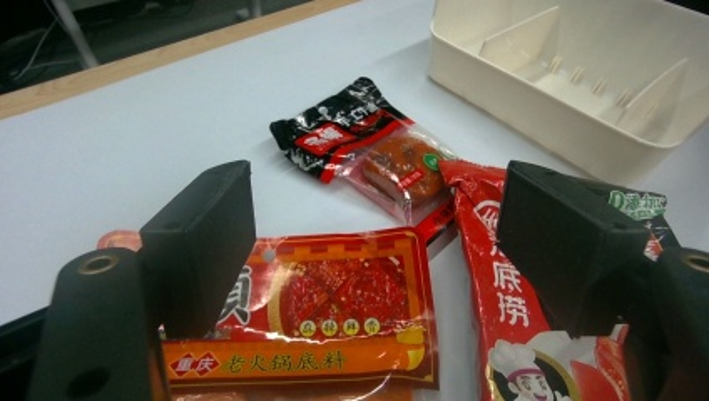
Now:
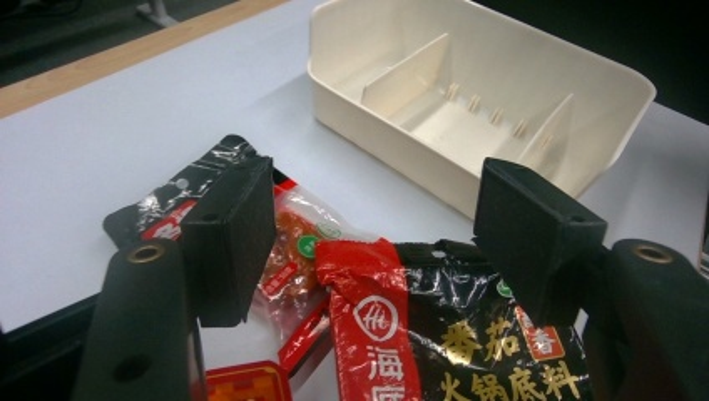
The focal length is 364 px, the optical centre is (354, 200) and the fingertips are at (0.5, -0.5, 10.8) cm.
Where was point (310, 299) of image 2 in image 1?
[433, 200]
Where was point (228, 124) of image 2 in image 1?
[353, 76]
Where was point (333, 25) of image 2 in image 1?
out of view
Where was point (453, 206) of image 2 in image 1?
[557, 152]
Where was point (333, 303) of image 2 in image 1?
[458, 199]
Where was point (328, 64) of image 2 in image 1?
[447, 27]
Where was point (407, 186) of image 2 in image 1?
[511, 135]
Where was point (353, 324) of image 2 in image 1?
[476, 219]
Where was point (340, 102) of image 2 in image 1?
[458, 57]
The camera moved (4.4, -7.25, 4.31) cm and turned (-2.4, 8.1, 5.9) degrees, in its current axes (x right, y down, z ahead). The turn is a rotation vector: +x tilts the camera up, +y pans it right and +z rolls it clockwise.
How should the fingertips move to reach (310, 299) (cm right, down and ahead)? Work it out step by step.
In image 1: (433, 200)
Lens distortion: small
Without the rotation = (433, 200) rotated by (2.4, -8.1, -5.9) degrees = (379, 180)
Parallax in y = 180 − 299 = -119 px
Pixels from centre = 180 − 200 = -20 px
Depth = (focal length × move down − pixels from centre × move ahead) / parallax = (364 × (-7.25) − (-20) × 4.31) / (-119) = (-2639 − (-86.2)) / (-119) = -2552.8 / (-119) = 21.5 cm
Right of the camera = (x − centre x) × depth / focal length = (310 − 354) × 21.5 / 364 = -2.6 cm
Down from the camera = (y − centre y) × depth / focal length = (299 − 200) × 21.5 / 364 = 5.8 cm
From the fingertips = (right, down, depth) − fingertips = (-2.6, 5.8, 21.5) − (0.5, -0.5, 10.8) = (-3.1, 6.3, 10.7) cm
Is that point where the fingertips would close? no
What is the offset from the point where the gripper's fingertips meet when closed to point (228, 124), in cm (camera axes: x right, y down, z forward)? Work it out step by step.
In image 1: (353, 76)
Lens distortion: small
Without the rotation = (353, 76) rotated by (2.4, -8.1, -5.9) degrees = (287, 60)
Parallax in y = 60 − 124 = -64 px
Pixels from centre = 60 − 200 = -140 px
Depth = (focal length × move down − pixels from centre × move ahead) / parallax = (364 × (-7.25) − (-140) × 4.31) / (-64) = (-2639 − (-603.4)) / (-64) = -2035.6 / (-64) = 31.8 cm
Right of the camera = (x − centre x) × depth / focal length = (228 − 354) × 31.8 / 364 = -11.0 cm
Down from the camera = (y − centre y) × depth / focal length = (124 − 200) × 31.8 / 364 = -6.6 cm
From the fingertips = (right, down, depth) − fingertips = (-11.0, -6.6, 31.8) − (0.5, -0.5, 10.8) = (-11.5, -6.1, 21.0) cm
Is that point where the fingertips would close? no
